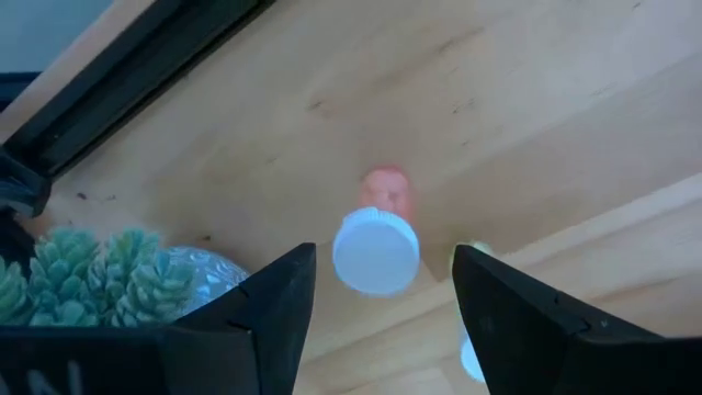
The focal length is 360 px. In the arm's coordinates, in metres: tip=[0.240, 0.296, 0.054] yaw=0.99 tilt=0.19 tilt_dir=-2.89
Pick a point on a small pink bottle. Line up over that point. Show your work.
Small pink bottle: pixel (376, 244)
Going straight down, the gripper lands at: (386, 262)
Gap right in the picture ≈ -0.003 m
Gap up in the picture ≈ 0.008 m
Picture right, in the arm's axes = (cos(yaw), sin(yaw)) = (cos(0.99), sin(0.99)) = (0.549, 0.836)
Picture up, in the arm's axes = (-sin(yaw), cos(yaw)) = (-0.836, 0.549)
Move = gap right × picture right + gap up × picture up = -0.003 × (0.549, 0.836) + 0.008 × (-0.836, 0.549) = (-0.008, 0.002) m
Target = tip + move = (0.240, 0.296) + (-0.008, 0.002) = (0.232, 0.298) m
Length of the move = √((-0.008)² + 0.002²) = 0.008 m
Lined up before moving (within 0.02 m)? 0.008 < 0.02, so yes
